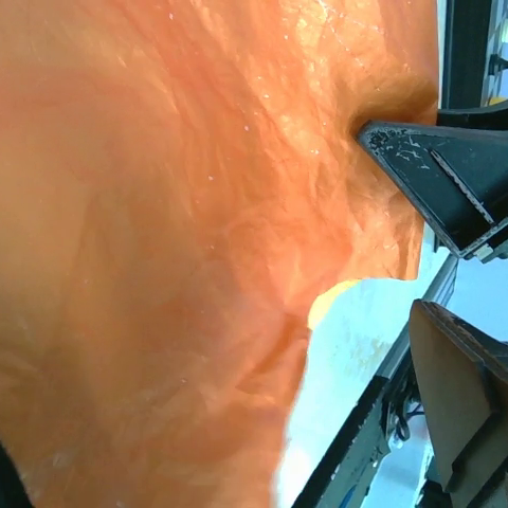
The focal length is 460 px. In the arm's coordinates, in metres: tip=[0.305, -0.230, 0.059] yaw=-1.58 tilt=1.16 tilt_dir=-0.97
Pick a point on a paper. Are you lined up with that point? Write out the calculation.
Paper: at (116, 195)
Where the gripper would land if it went straight down: (203, 291)
Gap right in the image ≈ -0.033 m
Gap up in the image ≈ 0.041 m
Image right, in the arm's axes = (cos(yaw), sin(yaw)) = (cos(-1.58), sin(-1.58)) = (-0.009, -1.000)
Image up, in the arm's axes = (-sin(yaw), cos(yaw)) = (1.000, -0.009)
Move = gap right · image right + gap up · image up = -0.033 · (-0.009, -1.000) + 0.041 · (1.000, -0.009) = (0.041, 0.033) m
Goal = tip + move = (0.305, -0.230) + (0.041, 0.033) = (0.346, -0.197) m
Length of the move = √(0.041² + 0.033²) = 0.053 m
Lined up (within 0.02 m)? 0.053 ≥ 0.02, so no
